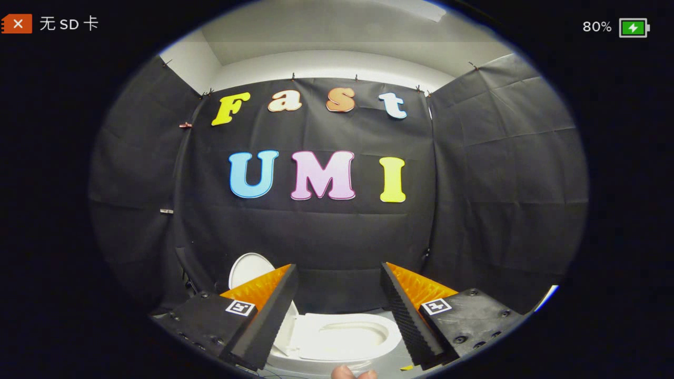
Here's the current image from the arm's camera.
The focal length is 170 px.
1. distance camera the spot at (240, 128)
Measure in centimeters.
93.7 centimetres
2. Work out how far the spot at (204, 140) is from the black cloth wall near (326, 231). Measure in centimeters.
117.8 centimetres
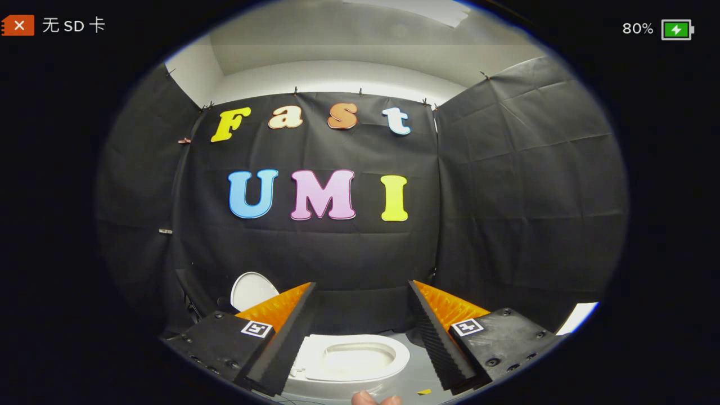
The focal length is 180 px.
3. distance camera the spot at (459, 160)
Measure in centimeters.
97.2 centimetres
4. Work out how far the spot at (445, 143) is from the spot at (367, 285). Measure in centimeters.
117.7 centimetres
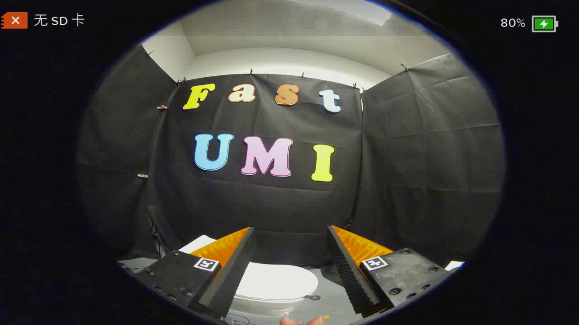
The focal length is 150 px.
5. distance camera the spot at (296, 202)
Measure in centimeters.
105.4 centimetres
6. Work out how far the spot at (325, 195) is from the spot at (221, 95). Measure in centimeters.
132.4 centimetres
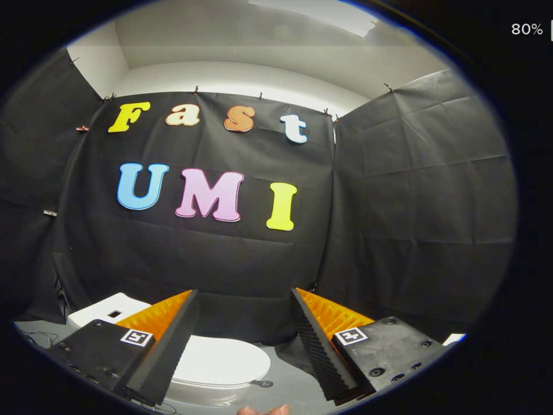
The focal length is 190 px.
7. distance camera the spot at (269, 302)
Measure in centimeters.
101.4 centimetres
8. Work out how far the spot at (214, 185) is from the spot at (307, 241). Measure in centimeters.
67.1 centimetres
